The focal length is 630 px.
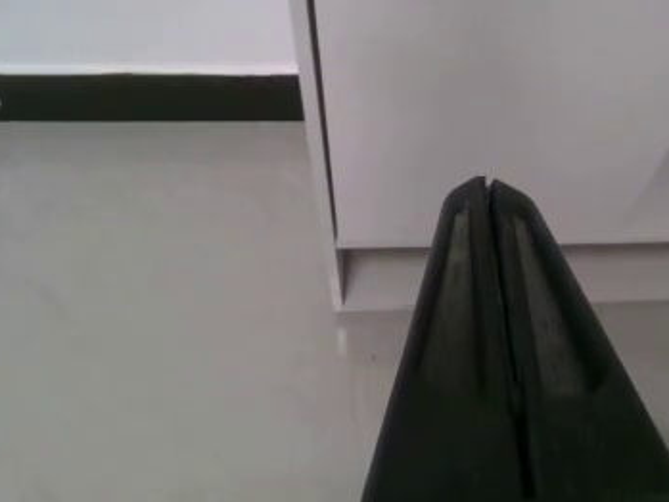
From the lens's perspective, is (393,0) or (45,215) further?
(45,215)

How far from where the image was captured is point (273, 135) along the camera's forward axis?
62.9 centimetres

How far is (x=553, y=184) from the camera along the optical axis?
0.372 m

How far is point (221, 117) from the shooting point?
633mm

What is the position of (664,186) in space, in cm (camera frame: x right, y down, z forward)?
(24.3, -4.8, 43.2)

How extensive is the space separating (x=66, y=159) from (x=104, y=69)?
9.4 cm

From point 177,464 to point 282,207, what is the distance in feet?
0.759

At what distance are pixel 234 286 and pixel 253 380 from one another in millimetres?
85

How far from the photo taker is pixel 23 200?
1.999 feet

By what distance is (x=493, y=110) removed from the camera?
0.318 metres

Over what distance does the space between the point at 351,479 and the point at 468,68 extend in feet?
1.045

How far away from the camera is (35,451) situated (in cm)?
50.1

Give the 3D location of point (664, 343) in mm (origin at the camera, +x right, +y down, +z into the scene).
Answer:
(282, 81, 506)

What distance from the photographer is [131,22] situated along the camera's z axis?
21.82 inches

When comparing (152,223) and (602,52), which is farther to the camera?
(152,223)

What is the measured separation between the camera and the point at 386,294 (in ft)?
1.734

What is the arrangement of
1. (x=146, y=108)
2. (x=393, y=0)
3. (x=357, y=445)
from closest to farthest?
(x=393, y=0) < (x=357, y=445) < (x=146, y=108)

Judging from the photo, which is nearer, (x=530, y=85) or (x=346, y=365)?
(x=530, y=85)

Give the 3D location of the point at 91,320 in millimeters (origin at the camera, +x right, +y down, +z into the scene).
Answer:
(-195, 56, 550)

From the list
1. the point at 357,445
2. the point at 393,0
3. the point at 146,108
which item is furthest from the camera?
the point at 146,108

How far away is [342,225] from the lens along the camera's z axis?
41.1cm

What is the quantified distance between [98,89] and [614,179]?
47.1cm
